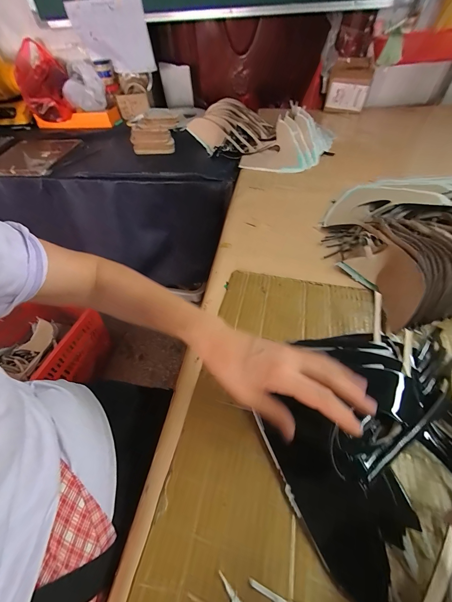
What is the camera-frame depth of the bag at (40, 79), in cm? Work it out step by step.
Edges: (34, 39), (48, 121)
Actual size across the line of sight ≈ 33.4 cm
Size in the image = √((48 − 34)² + (121 − 39)²) = 83 px
Focal length ≈ 260 px
Depth = focal length × actual size / size in the image = 260 × 33.4 / 83 = 104.6 cm
